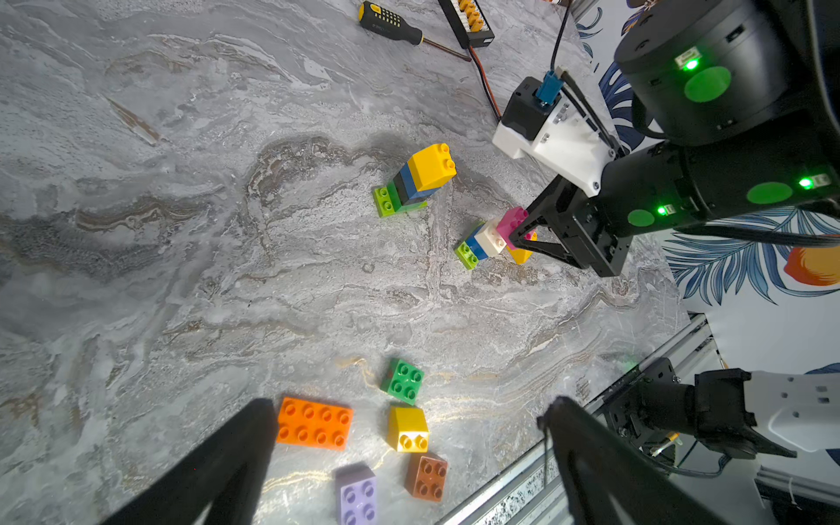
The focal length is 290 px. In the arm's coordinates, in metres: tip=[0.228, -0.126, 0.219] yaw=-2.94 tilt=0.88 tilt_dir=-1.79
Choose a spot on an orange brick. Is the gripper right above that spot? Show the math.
Orange brick: pixel (313, 423)
Where the gripper would land: (314, 371)
Gap right in the picture ≈ 0.001 m
Gap up in the picture ≈ -0.038 m
Picture right, in the arm's axes = (cos(yaw), sin(yaw)) = (cos(-2.94), sin(-2.94)) = (-0.980, -0.200)
Picture up, in the arm's axes = (-sin(yaw), cos(yaw)) = (0.200, -0.980)
Move = gap right · picture right + gap up · picture up = 0.001 · (-0.980, -0.200) + (-0.038) · (0.200, -0.980) = (-0.009, 0.037) m
Goal = tip + move = (0.228, -0.126) + (-0.009, 0.037) = (0.219, -0.089) m
Length of the move = √((-0.009)² + 0.037²) = 0.038 m
Lined up (within 0.02 m)? 0.038 ≥ 0.02, so no
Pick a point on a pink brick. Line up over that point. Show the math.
Pink brick: pixel (514, 215)
Where the gripper would land: (314, 371)
Gap right in the picture ≈ 0.190 m
Gap up in the picture ≈ 0.153 m
Picture right, in the arm's axes = (cos(yaw), sin(yaw)) = (cos(-2.94), sin(-2.94)) = (-0.980, -0.200)
Picture up, in the arm's axes = (-sin(yaw), cos(yaw)) = (0.200, -0.980)
Move = gap right · picture right + gap up · picture up = 0.190 · (-0.980, -0.200) + 0.153 · (0.200, -0.980) = (-0.156, -0.188) m
Goal = tip + move = (0.228, -0.126) + (-0.156, -0.188) = (0.072, -0.314) m
Length of the move = √((-0.156)² + (-0.188)²) = 0.244 m
Lined up to begin with (within 0.02 m)? 0.244 ≥ 0.02, so no
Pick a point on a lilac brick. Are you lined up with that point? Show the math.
Lilac brick: pixel (357, 482)
Where the gripper would land: (314, 371)
Gap right in the picture ≈ 0.040 m
Gap up in the picture ≈ -0.083 m
Picture right, in the arm's axes = (cos(yaw), sin(yaw)) = (cos(-2.94), sin(-2.94)) = (-0.980, -0.200)
Picture up, in the arm's axes = (-sin(yaw), cos(yaw)) = (0.200, -0.980)
Move = gap right · picture right + gap up · picture up = 0.040 · (-0.980, -0.200) + (-0.083) · (0.200, -0.980) = (-0.056, 0.073) m
Goal = tip + move = (0.228, -0.126) + (-0.056, 0.073) = (0.172, -0.053) m
Length of the move = √((-0.056)² + 0.073²) = 0.092 m
Lined up (within 0.02 m)? 0.092 ≥ 0.02, so no
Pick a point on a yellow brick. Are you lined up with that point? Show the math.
Yellow brick: pixel (430, 162)
Where the gripper would land: (314, 371)
Gap right in the picture ≈ 0.075 m
Gap up in the picture ≈ 0.178 m
Picture right, in the arm's axes = (cos(yaw), sin(yaw)) = (cos(-2.94), sin(-2.94)) = (-0.980, -0.200)
Picture up, in the arm's axes = (-sin(yaw), cos(yaw)) = (0.200, -0.980)
Move = gap right · picture right + gap up · picture up = 0.075 · (-0.980, -0.200) + 0.178 · (0.200, -0.980) = (-0.038, -0.189) m
Goal = tip + move = (0.228, -0.126) + (-0.038, -0.189) = (0.190, -0.315) m
Length of the move = √((-0.038)² + (-0.189)²) = 0.193 m
Lined up (within 0.02 m)? 0.193 ≥ 0.02, so no
